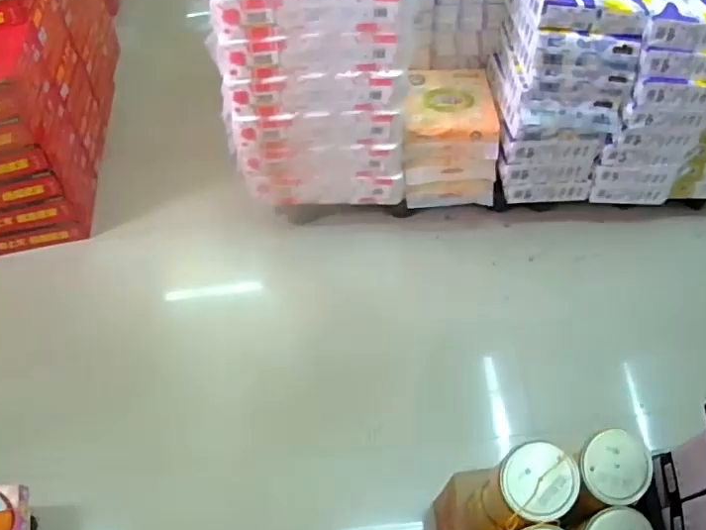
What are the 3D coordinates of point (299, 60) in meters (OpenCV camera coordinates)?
(-0.117, -0.459, 1.311)

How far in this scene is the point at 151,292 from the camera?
6.208ft

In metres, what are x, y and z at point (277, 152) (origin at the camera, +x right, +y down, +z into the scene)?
(-0.192, -0.290, 1.538)

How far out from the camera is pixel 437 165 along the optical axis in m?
1.78

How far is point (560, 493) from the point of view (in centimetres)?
91.7

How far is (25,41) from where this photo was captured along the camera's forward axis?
138.9cm

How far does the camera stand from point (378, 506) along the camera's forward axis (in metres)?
1.92

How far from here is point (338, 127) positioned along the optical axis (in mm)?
1469

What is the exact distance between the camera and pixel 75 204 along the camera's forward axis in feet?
5.91

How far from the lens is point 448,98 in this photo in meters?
1.68

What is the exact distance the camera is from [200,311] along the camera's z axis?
1.94 metres
